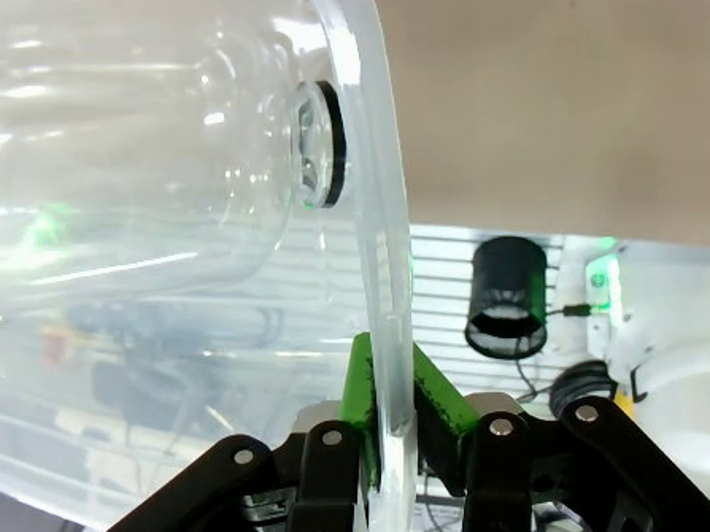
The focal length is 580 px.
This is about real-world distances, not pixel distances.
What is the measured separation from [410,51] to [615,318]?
0.329 meters

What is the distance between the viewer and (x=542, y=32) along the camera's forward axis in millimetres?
278

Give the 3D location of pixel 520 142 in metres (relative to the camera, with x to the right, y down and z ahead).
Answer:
(0.098, -0.073, 0.329)

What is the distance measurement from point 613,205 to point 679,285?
17.6cm

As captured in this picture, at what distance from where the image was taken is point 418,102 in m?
0.326

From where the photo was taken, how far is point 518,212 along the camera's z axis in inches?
14.48

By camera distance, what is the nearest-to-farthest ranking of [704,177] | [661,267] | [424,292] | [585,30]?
[585,30] → [704,177] → [661,267] → [424,292]

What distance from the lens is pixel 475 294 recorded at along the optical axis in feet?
1.860

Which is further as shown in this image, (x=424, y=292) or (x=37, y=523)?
(x=37, y=523)

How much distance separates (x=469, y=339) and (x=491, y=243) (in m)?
0.104

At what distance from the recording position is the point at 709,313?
16.82 inches

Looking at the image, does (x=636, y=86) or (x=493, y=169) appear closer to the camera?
(x=636, y=86)

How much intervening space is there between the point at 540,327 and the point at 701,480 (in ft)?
0.729

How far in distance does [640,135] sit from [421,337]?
0.458m

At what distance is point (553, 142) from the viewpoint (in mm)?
324

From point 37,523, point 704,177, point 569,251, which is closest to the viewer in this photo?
point 704,177

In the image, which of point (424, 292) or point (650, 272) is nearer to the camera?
point (650, 272)

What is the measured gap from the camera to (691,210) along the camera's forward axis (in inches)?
13.04

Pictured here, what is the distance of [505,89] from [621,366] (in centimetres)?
29.4

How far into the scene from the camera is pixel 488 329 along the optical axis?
0.549m

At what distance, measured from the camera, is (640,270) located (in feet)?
1.613

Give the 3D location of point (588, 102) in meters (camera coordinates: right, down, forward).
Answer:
(0.132, -0.092, 0.300)

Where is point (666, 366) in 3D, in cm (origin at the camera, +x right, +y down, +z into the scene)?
(24.7, 8.3, 41.0)
